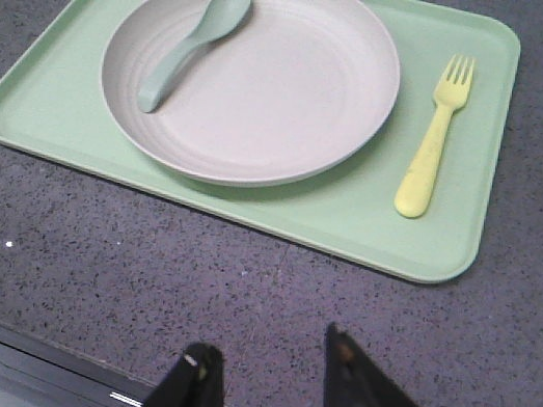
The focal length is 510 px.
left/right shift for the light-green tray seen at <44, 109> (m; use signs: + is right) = -0.176
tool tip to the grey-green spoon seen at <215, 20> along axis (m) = 0.373
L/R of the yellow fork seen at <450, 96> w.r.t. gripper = right
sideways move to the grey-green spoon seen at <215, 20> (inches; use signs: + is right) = -1.8
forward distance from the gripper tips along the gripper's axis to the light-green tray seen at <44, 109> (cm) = 31.5
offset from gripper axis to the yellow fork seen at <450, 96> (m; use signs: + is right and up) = (0.142, 0.033)
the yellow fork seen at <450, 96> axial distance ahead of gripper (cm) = 31.9
